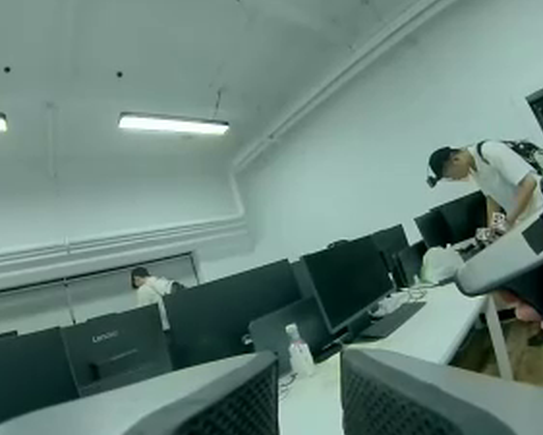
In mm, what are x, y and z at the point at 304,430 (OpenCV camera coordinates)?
(73, 549, 653)

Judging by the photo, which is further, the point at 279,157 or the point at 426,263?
the point at 279,157

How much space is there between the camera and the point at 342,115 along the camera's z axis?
3.232 meters

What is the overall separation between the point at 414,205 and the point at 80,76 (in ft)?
11.793

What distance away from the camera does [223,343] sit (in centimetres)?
122.3

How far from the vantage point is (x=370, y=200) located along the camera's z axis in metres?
3.095

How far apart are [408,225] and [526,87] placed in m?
1.717

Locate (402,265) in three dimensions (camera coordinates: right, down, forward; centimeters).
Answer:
(90.1, 34.0, 186.7)

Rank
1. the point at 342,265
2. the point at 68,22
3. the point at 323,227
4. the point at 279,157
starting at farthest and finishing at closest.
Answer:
the point at 279,157
the point at 323,227
the point at 68,22
the point at 342,265

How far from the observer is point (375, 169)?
3005mm

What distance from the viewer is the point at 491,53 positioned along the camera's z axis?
77.39 inches

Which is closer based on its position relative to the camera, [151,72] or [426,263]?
[426,263]

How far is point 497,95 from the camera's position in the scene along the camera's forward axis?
2.003 m

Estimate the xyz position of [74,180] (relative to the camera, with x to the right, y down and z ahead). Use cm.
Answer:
(-246.7, -44.1, 331.6)

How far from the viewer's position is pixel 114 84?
2753 millimetres

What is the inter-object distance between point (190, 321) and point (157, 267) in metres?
3.202

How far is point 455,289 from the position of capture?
1.377 metres

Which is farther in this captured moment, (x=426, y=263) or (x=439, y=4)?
(x=439, y=4)

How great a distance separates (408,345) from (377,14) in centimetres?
306.6

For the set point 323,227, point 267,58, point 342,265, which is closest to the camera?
point 342,265

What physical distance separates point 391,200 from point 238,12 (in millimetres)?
2425

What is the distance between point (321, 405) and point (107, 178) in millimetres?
3772

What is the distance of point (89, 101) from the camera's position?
2721 mm
